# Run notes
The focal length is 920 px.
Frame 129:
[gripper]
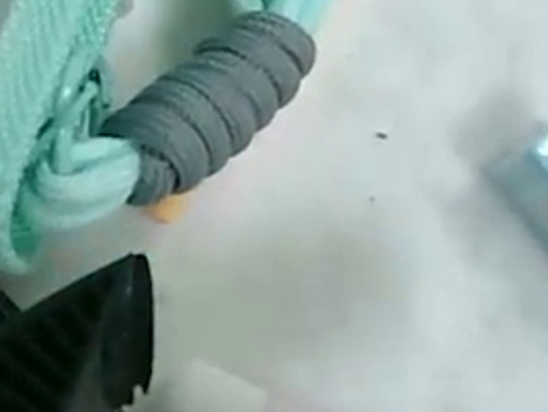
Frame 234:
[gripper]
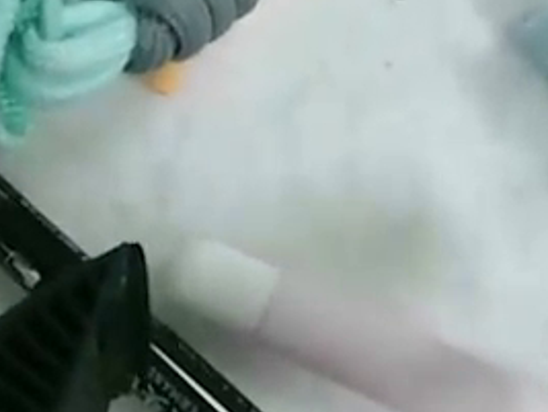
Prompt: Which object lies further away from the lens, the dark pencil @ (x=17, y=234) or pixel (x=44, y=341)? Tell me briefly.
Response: The dark pencil @ (x=17, y=234).

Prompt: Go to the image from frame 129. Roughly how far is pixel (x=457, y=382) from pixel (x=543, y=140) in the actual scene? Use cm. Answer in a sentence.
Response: My estimate is 4.2 cm.

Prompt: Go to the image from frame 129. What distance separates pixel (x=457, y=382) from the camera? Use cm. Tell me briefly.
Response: 15.8 cm or so.

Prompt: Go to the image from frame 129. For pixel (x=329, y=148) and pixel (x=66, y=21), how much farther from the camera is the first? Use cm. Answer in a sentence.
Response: My estimate is 3.9 cm.

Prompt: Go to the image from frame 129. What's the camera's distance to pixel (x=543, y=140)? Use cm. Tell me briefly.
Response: Looks like 15.3 cm.

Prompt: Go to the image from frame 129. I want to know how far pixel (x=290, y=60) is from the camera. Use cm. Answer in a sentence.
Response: Pixel (x=290, y=60) sits about 14.5 cm away.

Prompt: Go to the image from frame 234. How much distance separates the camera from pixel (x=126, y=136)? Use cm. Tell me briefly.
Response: Looks like 14.6 cm.

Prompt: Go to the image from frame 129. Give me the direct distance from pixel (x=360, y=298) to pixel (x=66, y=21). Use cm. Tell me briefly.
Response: Somewhere around 6.9 cm.

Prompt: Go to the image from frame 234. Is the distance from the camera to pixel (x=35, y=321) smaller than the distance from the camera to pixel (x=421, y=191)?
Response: yes

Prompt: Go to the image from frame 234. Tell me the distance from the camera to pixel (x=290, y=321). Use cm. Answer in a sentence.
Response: It's about 14.2 cm away.

